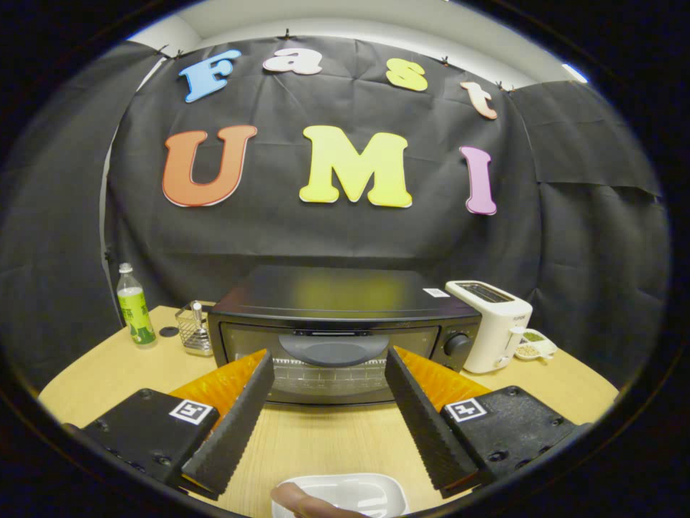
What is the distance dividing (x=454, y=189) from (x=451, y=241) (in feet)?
0.678

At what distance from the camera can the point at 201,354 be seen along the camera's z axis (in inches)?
14.13

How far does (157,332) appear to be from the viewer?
406mm

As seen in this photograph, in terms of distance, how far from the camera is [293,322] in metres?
0.218

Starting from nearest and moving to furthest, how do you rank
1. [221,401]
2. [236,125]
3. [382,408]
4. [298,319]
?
[221,401], [298,319], [382,408], [236,125]

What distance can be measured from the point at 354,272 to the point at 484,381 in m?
0.353

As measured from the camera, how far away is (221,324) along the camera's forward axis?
21.4 centimetres

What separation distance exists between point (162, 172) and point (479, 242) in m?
1.102

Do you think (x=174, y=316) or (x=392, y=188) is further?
(x=392, y=188)

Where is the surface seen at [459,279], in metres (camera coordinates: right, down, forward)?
(0.399, 0.077, 0.748)

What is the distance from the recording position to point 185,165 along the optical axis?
545 millimetres

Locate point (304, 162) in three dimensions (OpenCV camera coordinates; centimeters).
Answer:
(-11.5, -32.8, 63.4)

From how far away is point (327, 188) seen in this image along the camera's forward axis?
25.51 inches

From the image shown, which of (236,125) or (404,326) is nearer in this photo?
(404,326)

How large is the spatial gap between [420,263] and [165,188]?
839mm

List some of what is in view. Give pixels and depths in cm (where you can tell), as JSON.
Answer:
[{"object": "curved handle", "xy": [333, 350], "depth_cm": 22.0}, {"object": "green drink bottle", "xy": [134, 306], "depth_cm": 30.7}, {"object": "white pop-up toaster", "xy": [493, 323], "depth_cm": 32.4}, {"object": "small wire basket", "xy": [194, 328]}, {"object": "white dish", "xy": [368, 493]}, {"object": "pale wooden table", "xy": [325, 439], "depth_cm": 21.6}]

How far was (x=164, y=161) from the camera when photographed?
1.720 feet

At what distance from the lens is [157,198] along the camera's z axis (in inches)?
20.84
